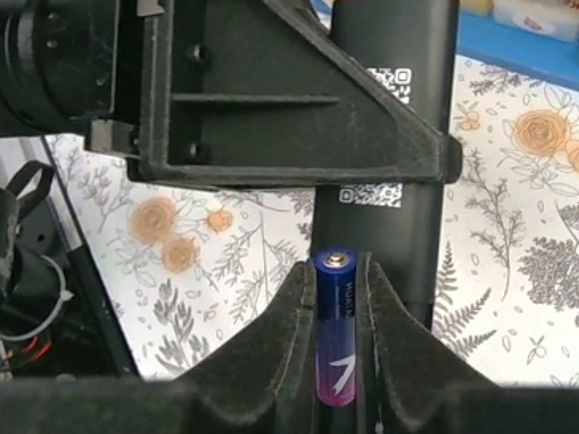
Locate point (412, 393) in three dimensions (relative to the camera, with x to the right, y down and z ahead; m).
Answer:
(0.015, 0.021, 0.074)

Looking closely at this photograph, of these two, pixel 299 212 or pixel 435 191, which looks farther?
pixel 299 212

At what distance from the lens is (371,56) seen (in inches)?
7.10

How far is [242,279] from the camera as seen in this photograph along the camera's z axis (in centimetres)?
46.0

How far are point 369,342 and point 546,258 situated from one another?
1.126ft

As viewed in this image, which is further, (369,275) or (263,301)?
(263,301)

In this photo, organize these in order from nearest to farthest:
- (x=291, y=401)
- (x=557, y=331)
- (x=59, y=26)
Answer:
(x=291, y=401) < (x=59, y=26) < (x=557, y=331)

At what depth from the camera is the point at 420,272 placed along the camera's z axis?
0.579 ft

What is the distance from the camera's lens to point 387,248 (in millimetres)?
178

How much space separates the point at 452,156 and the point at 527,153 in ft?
0.953

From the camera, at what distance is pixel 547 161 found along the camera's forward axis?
428 millimetres

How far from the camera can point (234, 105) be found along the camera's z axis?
0.612 feet

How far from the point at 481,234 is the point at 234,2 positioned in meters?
0.284

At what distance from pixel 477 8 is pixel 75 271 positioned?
0.376m

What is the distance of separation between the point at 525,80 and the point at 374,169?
0.341 m

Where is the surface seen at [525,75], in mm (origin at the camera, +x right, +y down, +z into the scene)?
(181, -109, 462)

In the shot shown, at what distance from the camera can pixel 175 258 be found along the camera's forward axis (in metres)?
0.483

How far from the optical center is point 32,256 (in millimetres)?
463

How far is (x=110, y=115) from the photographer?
18.5 centimetres

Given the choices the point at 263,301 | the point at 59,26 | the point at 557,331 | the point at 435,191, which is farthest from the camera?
the point at 263,301

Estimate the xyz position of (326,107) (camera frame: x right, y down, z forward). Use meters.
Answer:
(0.011, -0.032, 0.179)

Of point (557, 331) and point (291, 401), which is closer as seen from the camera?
point (291, 401)

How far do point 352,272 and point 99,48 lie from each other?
0.352 feet
